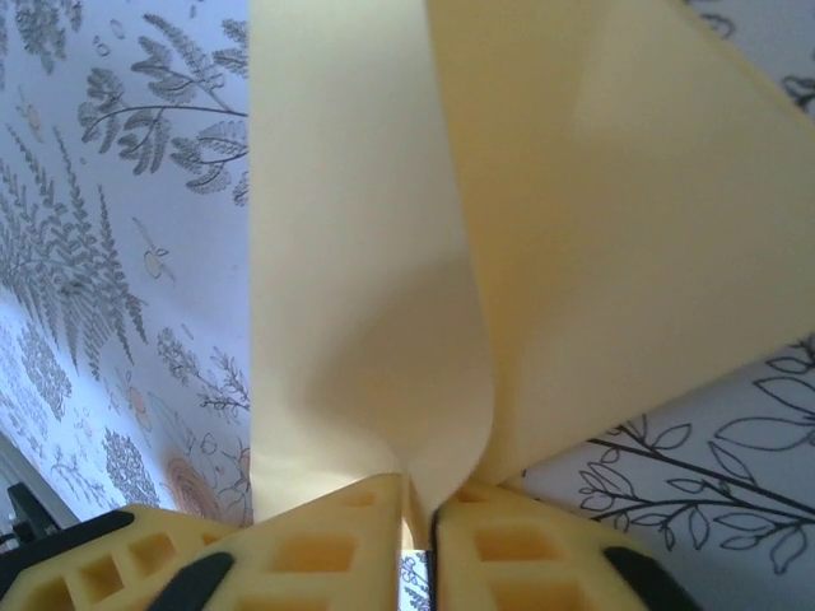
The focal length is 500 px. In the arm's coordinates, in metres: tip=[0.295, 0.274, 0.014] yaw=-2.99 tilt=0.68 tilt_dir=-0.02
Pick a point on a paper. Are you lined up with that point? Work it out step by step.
Paper: at (371, 255)
Where the gripper would land, going straight down: (417, 494)
Error right in the image ≈ -0.008 m
Error up in the image ≈ 0.045 m
Image right, in the arm's axes = (cos(yaw), sin(yaw)) = (cos(-2.99), sin(-2.99)) = (-0.989, -0.151)
Image up, in the arm's axes = (-sin(yaw), cos(yaw)) = (0.151, -0.989)
Move = error right × image right + error up × image up = -0.008 × (-0.989, -0.151) + 0.045 × (0.151, -0.989) = (0.015, -0.043) m
New position = tip + move = (0.295, 0.274) + (0.015, -0.043) = (0.310, 0.231) m
Length of the move = √(0.015² + (-0.043)²) = 0.046 m
Lined up (within 0.02 m)? 0.046 ≥ 0.02, so no
